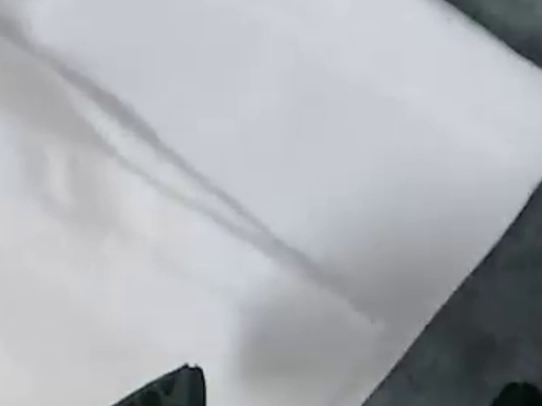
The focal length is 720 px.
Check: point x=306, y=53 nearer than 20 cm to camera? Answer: Yep.
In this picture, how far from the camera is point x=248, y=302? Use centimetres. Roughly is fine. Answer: 15
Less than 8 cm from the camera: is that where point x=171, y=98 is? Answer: Nope.
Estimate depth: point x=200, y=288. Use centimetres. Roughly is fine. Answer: 15
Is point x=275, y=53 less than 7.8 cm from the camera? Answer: Nope.
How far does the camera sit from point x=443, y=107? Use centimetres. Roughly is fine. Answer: 13
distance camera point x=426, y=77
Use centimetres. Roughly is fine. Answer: 13
